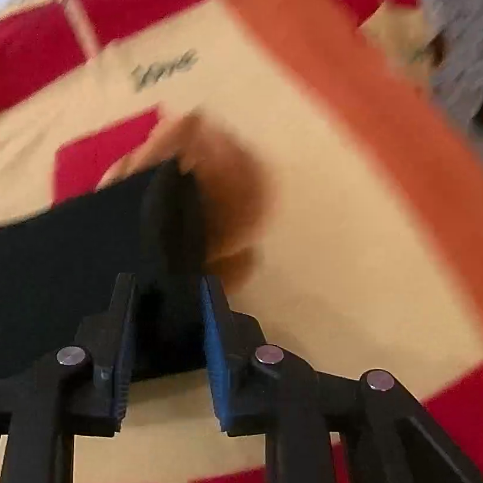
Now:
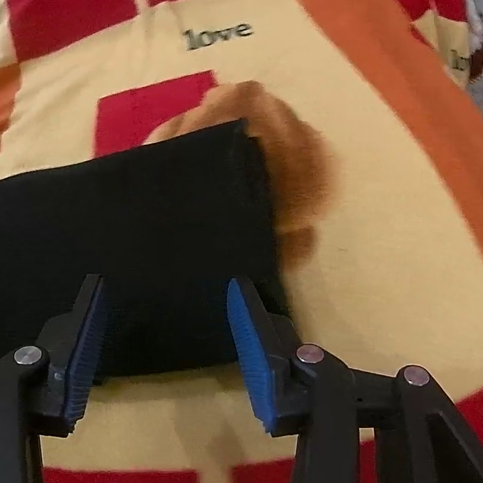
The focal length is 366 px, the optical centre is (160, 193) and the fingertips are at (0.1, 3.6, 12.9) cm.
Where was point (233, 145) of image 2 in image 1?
[172, 182]
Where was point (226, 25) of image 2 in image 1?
[173, 56]
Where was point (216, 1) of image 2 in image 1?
[161, 35]
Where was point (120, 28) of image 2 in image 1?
[74, 74]
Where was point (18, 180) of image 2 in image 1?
out of view
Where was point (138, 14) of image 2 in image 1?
[89, 58]
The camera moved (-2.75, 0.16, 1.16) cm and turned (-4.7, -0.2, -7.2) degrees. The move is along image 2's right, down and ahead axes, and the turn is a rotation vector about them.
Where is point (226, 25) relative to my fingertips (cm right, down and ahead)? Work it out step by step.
Match in image 1: (173, 56)
Lens distortion: too large to triangulate
Depth by eye ≈ 27.8 cm
Right of the camera ≈ 5.5 cm
Down from the camera ≈ -14.0 cm
Offset = (right, down, depth) - fingertips = (5.5, -14.0, 27.8) - (0.1, 3.6, 12.9) = (5.4, -17.6, 14.9) cm
Would closing now pinch that exact spot? no
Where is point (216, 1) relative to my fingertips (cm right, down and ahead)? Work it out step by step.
Match in image 1: (161, 35)
Lens distortion: too large to triangulate
Depth by eye ≈ 28.7 cm
Right of the camera ≈ 4.9 cm
Down from the camera ≈ -16.8 cm
Offset = (right, down, depth) - fingertips = (4.9, -16.8, 28.7) - (0.1, 3.6, 12.9) = (4.8, -20.4, 15.8) cm
Would closing now pinch that exact spot? no
